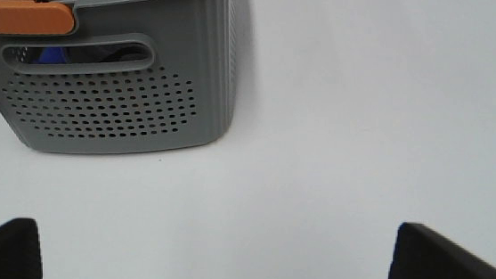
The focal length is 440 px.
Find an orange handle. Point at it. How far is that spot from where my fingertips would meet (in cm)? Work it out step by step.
Where the fingertips would meet: at (219, 251), depth: about 12.1 cm
Orange handle: at (8, 16), depth: about 31.6 cm
Forward = object depth - fingertip depth = 31.6 - 12.1 = 19.5 cm
Right of the fingertips: about -15.1 cm
Down from the fingertips: about -11.6 cm
Total distance = sqrt(forward^2 + right^2 + down^2) = sqrt(19.5^2 + (-15.1)^2 + (-11.6)^2) = 27.3 cm
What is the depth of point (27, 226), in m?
0.112
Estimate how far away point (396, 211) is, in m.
0.400
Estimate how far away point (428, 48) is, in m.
0.535
